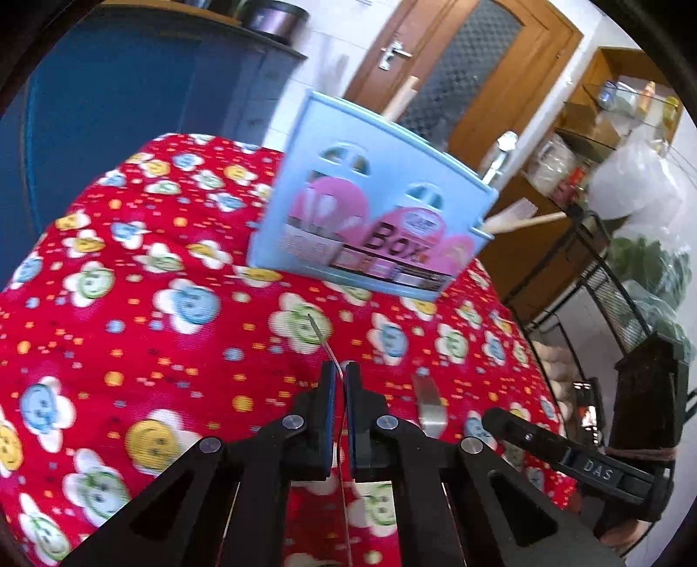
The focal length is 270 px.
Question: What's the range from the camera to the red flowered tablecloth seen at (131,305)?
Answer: 0.123 m

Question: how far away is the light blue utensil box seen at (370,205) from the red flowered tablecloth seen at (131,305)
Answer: 0.164 m

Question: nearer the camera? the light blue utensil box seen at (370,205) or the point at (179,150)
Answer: the light blue utensil box seen at (370,205)

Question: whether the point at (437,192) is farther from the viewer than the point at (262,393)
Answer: yes

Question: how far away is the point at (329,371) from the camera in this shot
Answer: 0.111 m

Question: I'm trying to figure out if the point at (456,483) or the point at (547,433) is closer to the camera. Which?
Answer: the point at (456,483)

